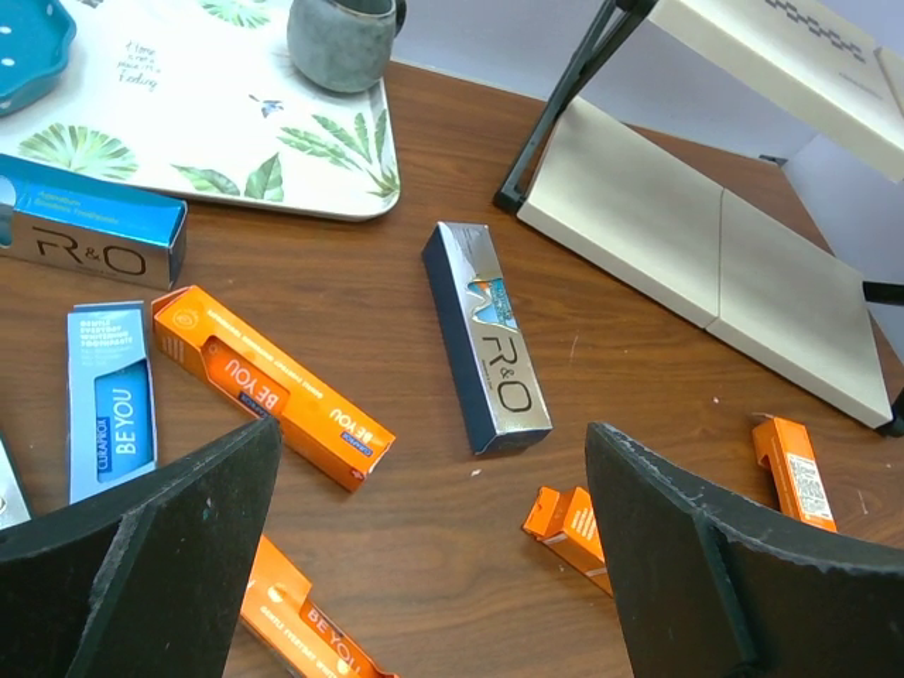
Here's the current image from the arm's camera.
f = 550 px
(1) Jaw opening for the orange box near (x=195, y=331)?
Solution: 1.7 in
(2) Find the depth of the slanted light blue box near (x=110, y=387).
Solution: 11.9 in
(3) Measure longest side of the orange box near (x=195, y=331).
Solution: 6.6 in
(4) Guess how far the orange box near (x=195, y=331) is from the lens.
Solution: 13.0 in
